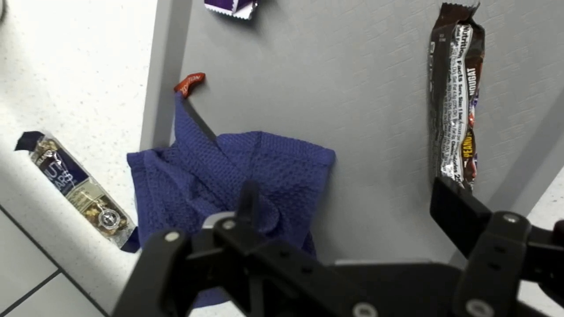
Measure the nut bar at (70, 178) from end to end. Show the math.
True size ≈ 14.4 cm
Edges: (24, 132), (129, 236)
Size in pixels = √((129 - 24)² + (236 - 132)²) = 148 px
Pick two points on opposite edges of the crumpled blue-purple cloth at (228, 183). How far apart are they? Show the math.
True size ≈ 17.0 cm
Edges: (128, 162), (316, 203)
Size in pixels = √((316 - 128)² + (203 - 162)²) = 192 px
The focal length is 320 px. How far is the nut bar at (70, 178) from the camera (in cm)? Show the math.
Depth = focal length × true size / size in pixels = 320 × 14.4 / 148 = 31.1 cm
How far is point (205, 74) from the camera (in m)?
0.266
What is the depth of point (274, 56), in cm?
24.8
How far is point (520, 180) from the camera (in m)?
0.227
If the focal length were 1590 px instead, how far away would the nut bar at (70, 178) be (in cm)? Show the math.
Depth = focal length × true size / size in pixels = 1590 × 14.4 / 148 = 154.7 cm
